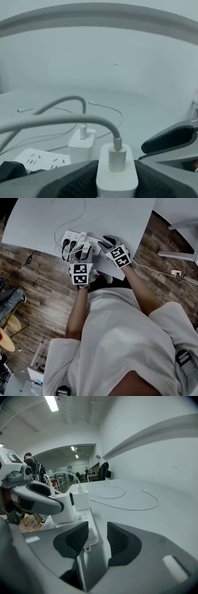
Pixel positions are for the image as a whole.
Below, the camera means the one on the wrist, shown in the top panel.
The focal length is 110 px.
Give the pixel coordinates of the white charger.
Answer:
[116, 176]

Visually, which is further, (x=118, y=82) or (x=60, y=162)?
(x=118, y=82)

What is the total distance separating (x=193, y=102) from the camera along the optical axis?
35.77 inches

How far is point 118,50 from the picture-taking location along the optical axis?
3.221ft

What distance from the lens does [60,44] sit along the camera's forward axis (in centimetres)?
108.1

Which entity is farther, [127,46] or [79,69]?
[79,69]

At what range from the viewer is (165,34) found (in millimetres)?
846

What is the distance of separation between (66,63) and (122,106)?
82.2 cm

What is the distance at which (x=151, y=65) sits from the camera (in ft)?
3.099

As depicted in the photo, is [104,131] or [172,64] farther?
[172,64]

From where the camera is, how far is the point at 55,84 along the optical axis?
3.930ft

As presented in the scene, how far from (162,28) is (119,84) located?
67.9cm

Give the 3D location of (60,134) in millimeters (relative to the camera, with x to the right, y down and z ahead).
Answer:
(-105, 92, 283)

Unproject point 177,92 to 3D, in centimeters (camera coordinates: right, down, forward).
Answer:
(77.7, -8.0, 94.1)

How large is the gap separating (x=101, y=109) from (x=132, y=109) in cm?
15.8

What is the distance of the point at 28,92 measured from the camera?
73.5cm

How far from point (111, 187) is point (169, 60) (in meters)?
1.136

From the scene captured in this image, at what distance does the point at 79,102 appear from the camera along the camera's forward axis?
567 mm
